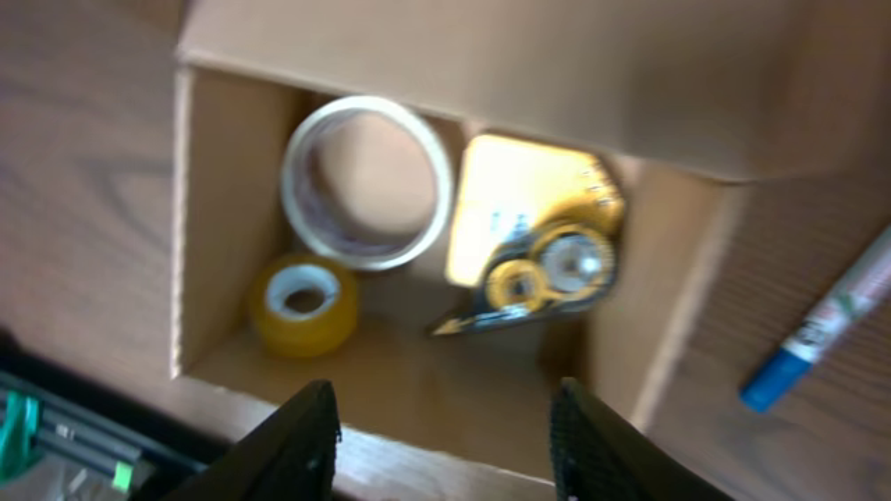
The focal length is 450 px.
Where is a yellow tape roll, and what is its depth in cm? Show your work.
Location: (301, 333)
Endpoints: (249, 306), (357, 306)
Span in pixels = 357 − 249 = 108 px
Actual span ≈ 5.3 cm
Distance from the camera = focal length × actual span / span in pixels = 450 × 5.3 / 108 = 22.1 cm
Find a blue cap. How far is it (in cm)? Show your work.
Location: (777, 376)
Endpoints: (749, 406), (796, 357)
Span in pixels = √((796 − 749)² + (406 − 357)²) = 68 px
Actual span ≈ 3.8 cm
Distance from the camera = focal length × actual span / span in pixels = 450 × 3.8 / 68 = 25.1 cm
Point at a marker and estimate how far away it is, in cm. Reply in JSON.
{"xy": [858, 291], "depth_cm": 22.8}
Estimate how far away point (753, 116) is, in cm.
13.8
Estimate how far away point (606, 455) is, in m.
0.065
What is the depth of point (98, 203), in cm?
29.1
